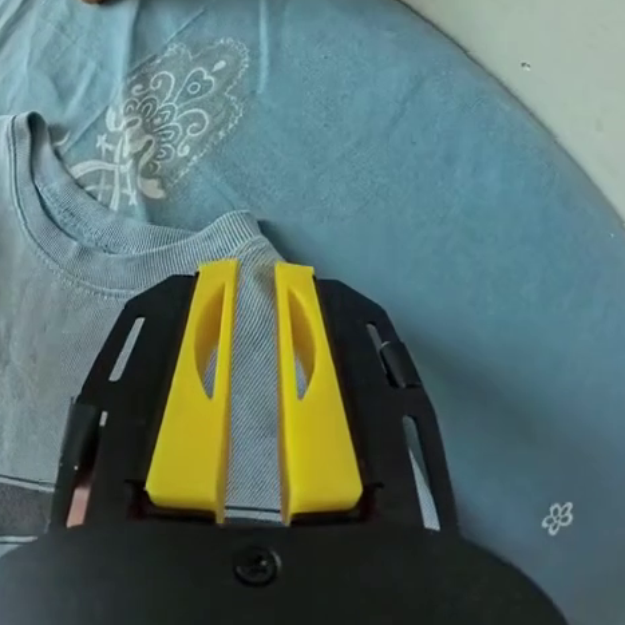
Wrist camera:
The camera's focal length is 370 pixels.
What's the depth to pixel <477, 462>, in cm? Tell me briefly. Pixel <477, 462> lies at roughly 22.2 cm from the camera.
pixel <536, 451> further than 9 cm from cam Yes.
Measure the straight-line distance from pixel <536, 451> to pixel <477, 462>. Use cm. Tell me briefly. Pixel <536, 451> and pixel <477, 462> sit about 4.2 cm from each other.
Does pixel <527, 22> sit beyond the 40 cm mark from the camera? No.
